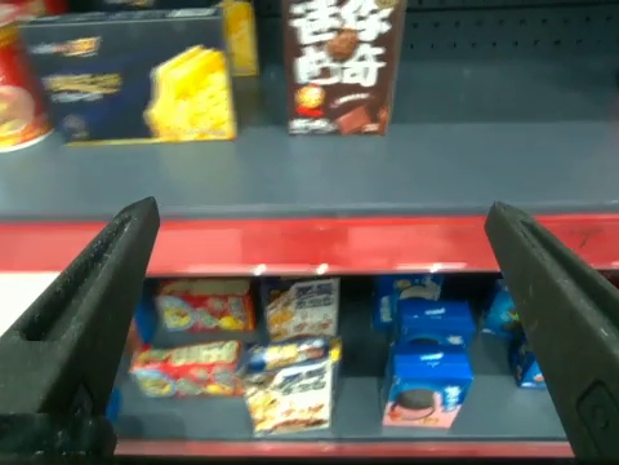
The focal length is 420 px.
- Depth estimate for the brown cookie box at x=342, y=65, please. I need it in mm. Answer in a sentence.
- From the lens, the brown cookie box at x=342, y=65 is about 342 mm away.
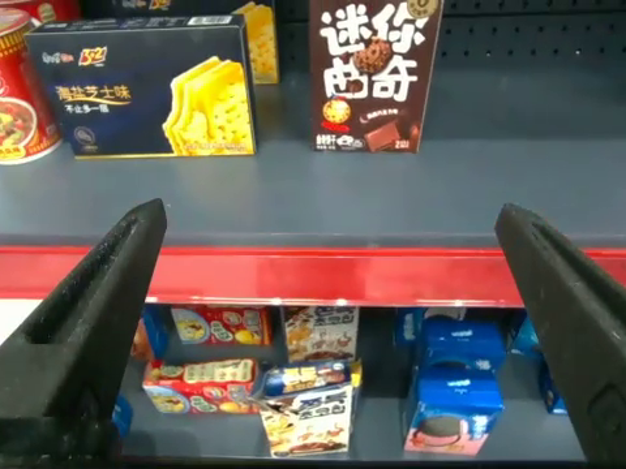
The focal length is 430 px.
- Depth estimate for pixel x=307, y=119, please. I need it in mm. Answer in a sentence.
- From the lens, pixel x=307, y=119 is about 409 mm away.
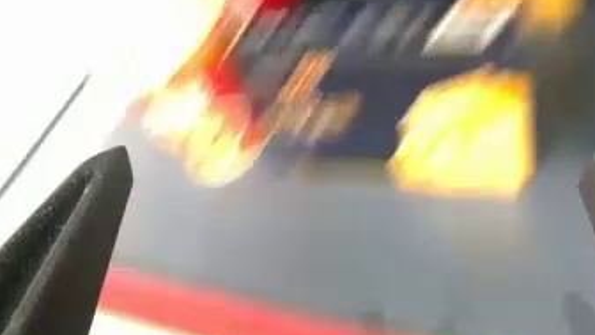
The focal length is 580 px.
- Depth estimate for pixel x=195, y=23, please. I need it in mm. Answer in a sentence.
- From the lens, pixel x=195, y=23 is about 370 mm away.
